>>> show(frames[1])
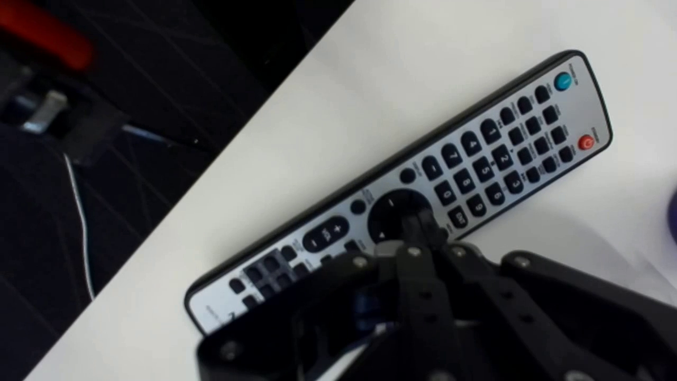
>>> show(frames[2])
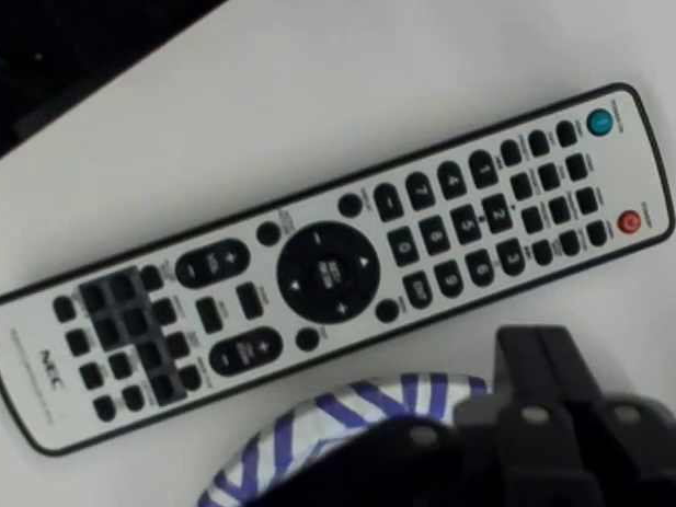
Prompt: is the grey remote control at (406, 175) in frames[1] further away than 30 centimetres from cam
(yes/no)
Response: no

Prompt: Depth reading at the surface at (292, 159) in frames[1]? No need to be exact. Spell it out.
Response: nineteen centimetres

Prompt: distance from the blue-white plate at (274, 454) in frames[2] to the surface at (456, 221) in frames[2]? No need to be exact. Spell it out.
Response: nine centimetres

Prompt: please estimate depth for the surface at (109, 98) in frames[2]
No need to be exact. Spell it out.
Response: twenty-five centimetres

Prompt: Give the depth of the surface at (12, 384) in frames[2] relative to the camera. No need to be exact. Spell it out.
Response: twenty-four centimetres

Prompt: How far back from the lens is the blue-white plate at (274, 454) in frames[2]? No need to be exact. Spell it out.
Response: twenty-two centimetres

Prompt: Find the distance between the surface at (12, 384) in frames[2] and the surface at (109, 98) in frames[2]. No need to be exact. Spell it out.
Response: nine centimetres

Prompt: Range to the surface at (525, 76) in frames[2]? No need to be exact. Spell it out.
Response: twenty-five centimetres

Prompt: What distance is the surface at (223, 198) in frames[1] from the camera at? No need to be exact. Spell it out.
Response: nineteen centimetres

